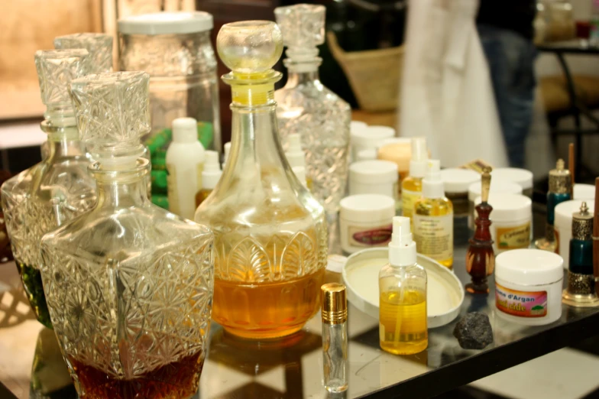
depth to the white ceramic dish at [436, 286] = 109cm
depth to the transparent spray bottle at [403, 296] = 97cm
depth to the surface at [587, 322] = 104cm
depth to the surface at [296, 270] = 98cm
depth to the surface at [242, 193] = 98cm
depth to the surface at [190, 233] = 90cm
